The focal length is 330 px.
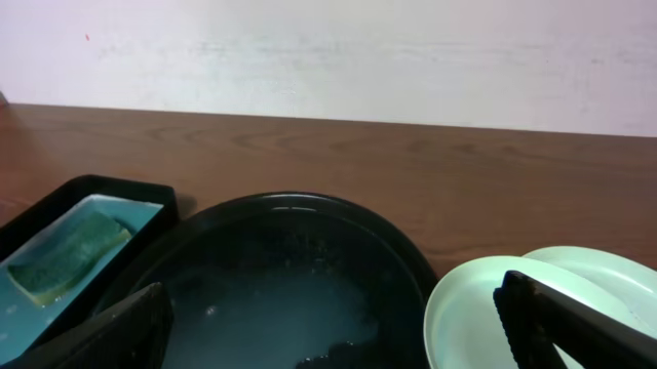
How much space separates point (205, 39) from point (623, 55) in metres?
0.726

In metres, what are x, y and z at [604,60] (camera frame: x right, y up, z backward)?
(0.452, 0.198, -0.535)

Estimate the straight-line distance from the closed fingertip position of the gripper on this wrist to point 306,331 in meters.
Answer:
0.260

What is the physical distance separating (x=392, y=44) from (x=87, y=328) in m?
0.608

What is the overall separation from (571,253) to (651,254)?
11.0cm

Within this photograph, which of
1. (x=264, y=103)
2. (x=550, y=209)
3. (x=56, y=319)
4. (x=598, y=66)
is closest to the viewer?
(x=56, y=319)

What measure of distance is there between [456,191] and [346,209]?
0.173 m

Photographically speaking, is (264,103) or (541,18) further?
(264,103)

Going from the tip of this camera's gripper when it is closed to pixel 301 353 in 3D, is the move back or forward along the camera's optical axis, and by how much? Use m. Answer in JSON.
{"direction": "forward", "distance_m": 0.217}

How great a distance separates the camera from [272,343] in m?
0.321

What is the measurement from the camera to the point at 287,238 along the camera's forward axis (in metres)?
0.428

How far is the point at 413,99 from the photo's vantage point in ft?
2.079

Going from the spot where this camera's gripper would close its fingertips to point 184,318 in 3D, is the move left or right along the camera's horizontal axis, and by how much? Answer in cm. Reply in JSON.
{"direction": "left", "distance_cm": 14.8}

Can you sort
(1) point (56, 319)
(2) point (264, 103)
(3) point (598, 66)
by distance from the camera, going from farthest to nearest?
(2) point (264, 103)
(3) point (598, 66)
(1) point (56, 319)

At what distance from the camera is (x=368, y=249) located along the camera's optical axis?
40.5 cm

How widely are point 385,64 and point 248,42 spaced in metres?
0.263

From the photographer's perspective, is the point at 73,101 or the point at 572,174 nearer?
the point at 572,174

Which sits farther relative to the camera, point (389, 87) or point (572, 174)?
point (389, 87)

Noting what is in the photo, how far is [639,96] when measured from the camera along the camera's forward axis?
1.822ft

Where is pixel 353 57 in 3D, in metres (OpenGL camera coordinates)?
(0.052, 0.230, -0.611)

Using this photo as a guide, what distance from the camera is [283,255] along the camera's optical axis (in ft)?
1.330

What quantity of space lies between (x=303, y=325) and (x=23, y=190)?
54.6 cm

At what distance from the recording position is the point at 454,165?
0.542 m

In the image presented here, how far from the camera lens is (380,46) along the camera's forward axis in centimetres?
59.1

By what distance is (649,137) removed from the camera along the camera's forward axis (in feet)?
1.894

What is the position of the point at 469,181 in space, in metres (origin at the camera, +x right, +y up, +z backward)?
(0.219, 0.002, -0.506)

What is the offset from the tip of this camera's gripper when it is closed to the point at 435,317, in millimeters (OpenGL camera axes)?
(99, -86, -202)
